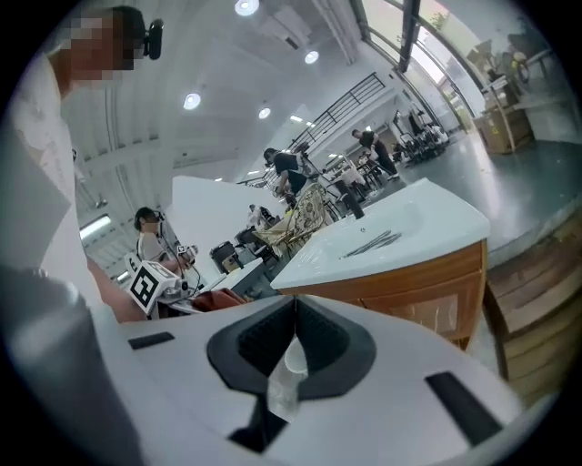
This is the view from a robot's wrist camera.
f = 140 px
Tell me whether the spot at pixel (225, 234) is closer to the camera than the spot at pixel (207, 270). Answer in JSON.
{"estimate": false}
depth check: the spot at pixel (230, 338) beyond the spot at pixel (328, 264)? Answer in JSON.
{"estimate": false}
Is the spot at pixel (378, 194) nearer the camera than the spot at pixel (309, 319), or is it the reverse? Answer in JSON.
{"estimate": "spot at pixel (309, 319)"}
Compute the depth of the spot at pixel (325, 238) in camera coordinates. I need it in cm. Answer in JSON.
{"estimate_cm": 59.8}
